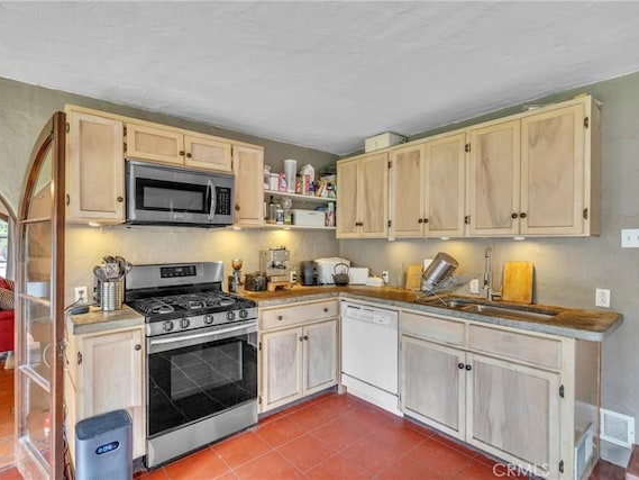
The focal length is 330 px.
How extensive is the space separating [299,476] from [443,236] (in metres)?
1.94

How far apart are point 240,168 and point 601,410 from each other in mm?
3009

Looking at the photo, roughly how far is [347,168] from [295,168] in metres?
0.53

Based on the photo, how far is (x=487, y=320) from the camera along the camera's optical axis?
82.7 inches

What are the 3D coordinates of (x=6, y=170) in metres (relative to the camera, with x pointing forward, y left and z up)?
(2.05, 1.96, 0.44)

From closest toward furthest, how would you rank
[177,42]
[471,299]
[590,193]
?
1. [177,42]
2. [590,193]
3. [471,299]

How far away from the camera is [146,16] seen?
59.3 inches

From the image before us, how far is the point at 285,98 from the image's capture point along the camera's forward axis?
2419 mm

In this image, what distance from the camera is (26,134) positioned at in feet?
6.93

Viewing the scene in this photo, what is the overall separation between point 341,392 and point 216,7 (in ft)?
9.71

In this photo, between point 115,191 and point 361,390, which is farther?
point 361,390

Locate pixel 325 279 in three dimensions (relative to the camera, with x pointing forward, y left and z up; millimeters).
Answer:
(3442, -56, -403)

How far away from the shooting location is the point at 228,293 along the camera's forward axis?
9.14 ft

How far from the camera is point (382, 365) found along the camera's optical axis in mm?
2713

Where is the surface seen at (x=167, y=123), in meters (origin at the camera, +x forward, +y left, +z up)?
(2.68, 1.23, 0.95)

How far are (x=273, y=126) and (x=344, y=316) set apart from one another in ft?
5.96

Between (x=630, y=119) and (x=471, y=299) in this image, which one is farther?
(x=471, y=299)

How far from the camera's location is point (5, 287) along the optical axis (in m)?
4.15

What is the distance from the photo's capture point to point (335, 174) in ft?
11.9

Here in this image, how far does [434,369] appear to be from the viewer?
7.83 ft

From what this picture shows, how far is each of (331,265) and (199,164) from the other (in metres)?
1.64

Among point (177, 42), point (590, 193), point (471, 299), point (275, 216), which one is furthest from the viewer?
point (275, 216)

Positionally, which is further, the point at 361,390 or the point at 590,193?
the point at 361,390
